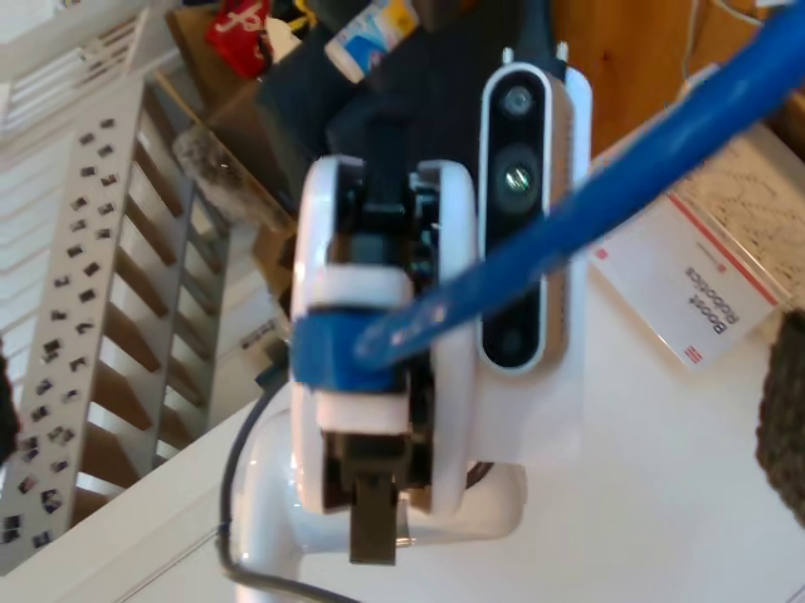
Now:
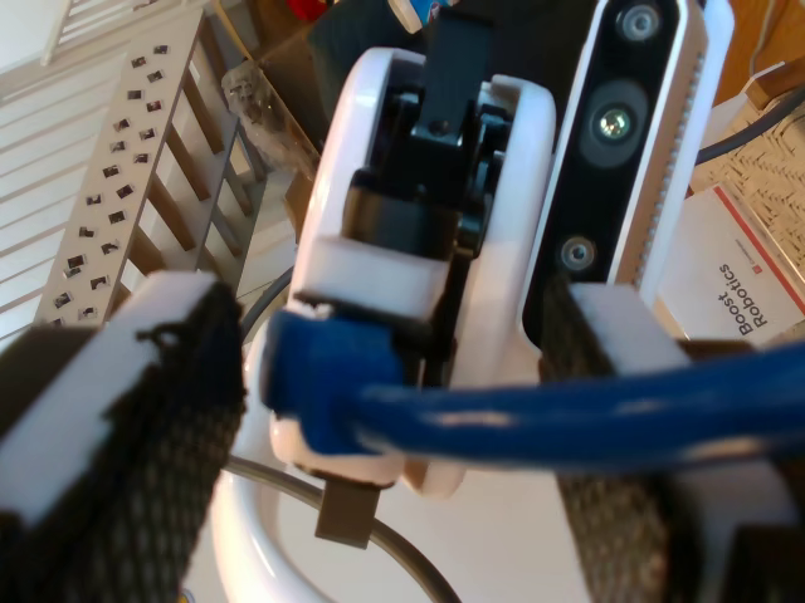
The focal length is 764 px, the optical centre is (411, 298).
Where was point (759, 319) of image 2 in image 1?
[731, 316]
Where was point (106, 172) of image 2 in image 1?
[70, 252]
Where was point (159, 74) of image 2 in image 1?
[109, 148]
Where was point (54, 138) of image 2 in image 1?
[13, 226]
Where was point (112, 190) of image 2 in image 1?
[79, 269]
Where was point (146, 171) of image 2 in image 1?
[110, 245]
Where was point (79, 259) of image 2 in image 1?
[55, 343]
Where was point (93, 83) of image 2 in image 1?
[45, 166]
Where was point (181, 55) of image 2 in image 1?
[128, 127]
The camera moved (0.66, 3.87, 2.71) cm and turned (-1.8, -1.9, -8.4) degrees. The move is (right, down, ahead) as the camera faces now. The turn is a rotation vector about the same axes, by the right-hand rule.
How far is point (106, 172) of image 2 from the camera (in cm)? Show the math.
In image 1: (70, 252)
Lens distortion: small
Without the rotation = (70, 252) rotated by (1.8, 1.9, 8.4) degrees = (111, 182)
Disparity in y = 182 - 172 = 10 px
Pixels from centre = 182 - 298 = -116 px
Depth = (focal length * move down - pixels from centre * move ahead) / disparity = (764 * 3.87 - (-116) * 2.71) / 10 = (2956.68 - (-314.36)) / 10 = 3271.04 / 10 = 327.1 cm
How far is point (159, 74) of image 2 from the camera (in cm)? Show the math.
In image 1: (109, 148)
Lens distortion: small
Without the rotation = (109, 148) rotated by (1.8, 1.9, 8.4) degrees = (162, 84)
Disparity in y = 84 - 74 = 10 px
Pixels from centre = 84 - 298 = -214 px
Depth = (focal length * move down - pixels from centre * move ahead) / disparity = (764 * 3.87 - (-214) * 2.71) / 10 = (2956.68 - (-579.94)) / 10 = 3536.62 / 10 = 353.7 cm
